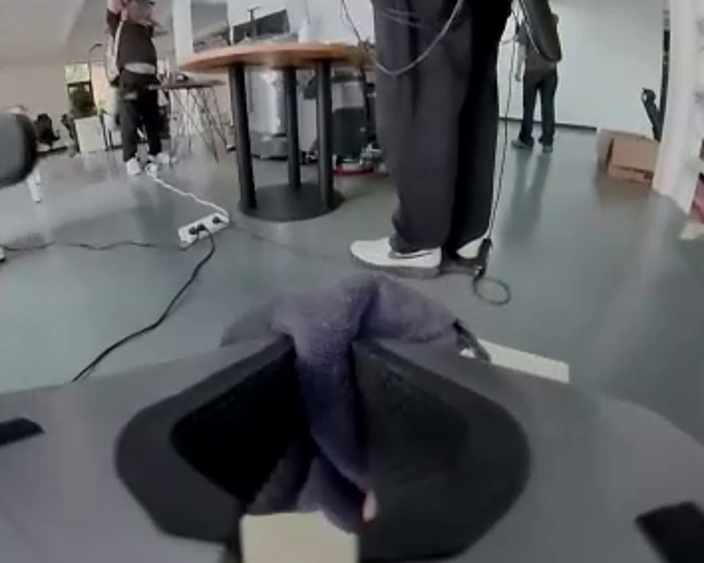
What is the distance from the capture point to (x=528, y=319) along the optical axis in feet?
2.67

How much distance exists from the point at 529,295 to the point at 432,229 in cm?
36.8

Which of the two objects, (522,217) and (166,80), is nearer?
(522,217)

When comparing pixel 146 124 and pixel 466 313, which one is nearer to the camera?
pixel 466 313

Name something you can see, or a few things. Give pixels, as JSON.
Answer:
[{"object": "cloth", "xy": [351, 323]}]

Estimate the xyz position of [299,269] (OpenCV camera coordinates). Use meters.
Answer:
(-0.179, -0.037, 1.028)

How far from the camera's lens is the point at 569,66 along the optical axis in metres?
3.38

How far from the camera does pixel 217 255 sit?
1.08 m

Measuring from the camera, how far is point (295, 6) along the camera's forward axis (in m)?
2.49

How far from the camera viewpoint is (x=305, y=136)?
1925mm

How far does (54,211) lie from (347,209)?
190.7 centimetres

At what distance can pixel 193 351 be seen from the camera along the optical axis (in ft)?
2.33

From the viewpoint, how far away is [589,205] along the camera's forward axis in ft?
4.70

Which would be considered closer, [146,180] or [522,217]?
[522,217]

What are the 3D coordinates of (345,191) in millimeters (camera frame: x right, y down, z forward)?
(-36, -509, 1674)

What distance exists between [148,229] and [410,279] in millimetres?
1201

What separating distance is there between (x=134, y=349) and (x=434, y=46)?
109.0cm

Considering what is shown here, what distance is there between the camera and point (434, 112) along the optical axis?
26.87 inches
